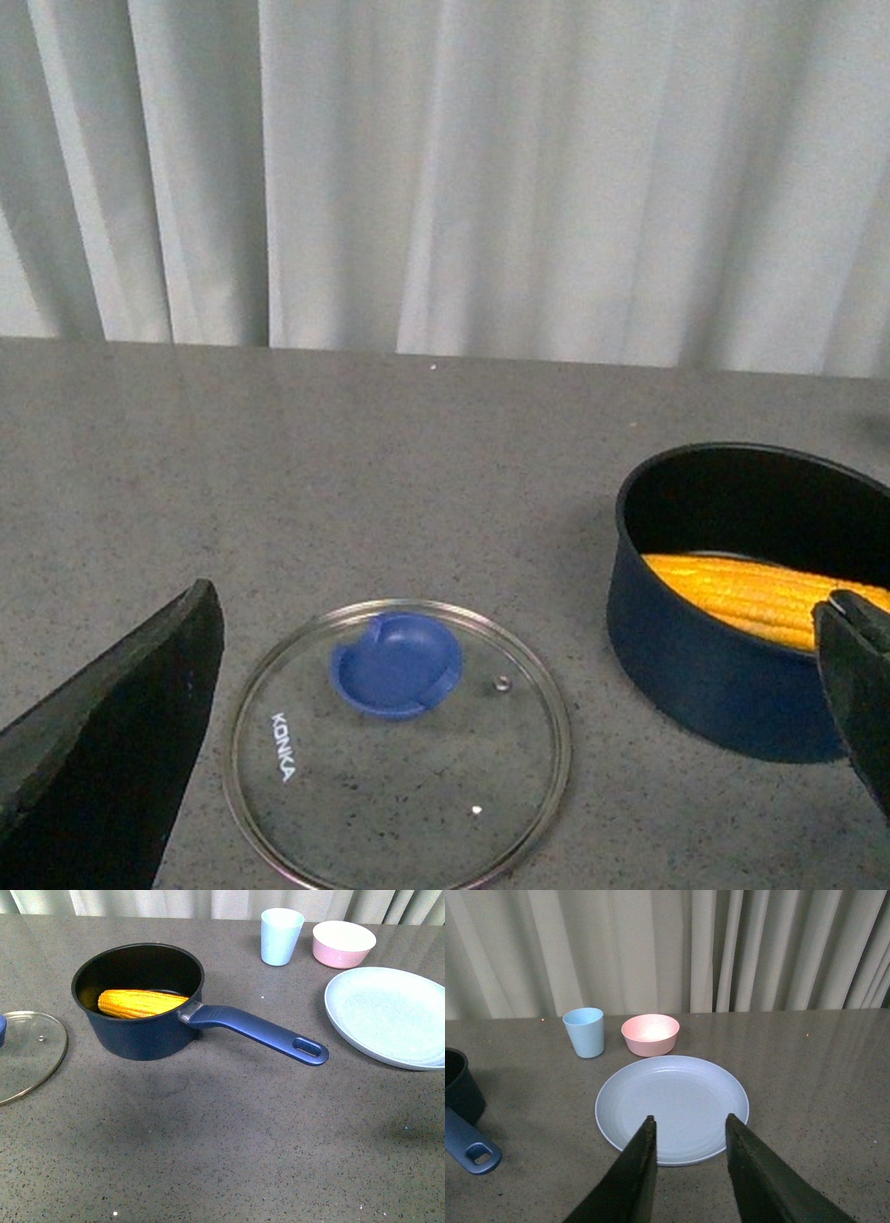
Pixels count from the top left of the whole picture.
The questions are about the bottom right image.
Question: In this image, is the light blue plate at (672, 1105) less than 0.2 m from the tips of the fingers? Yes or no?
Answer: no

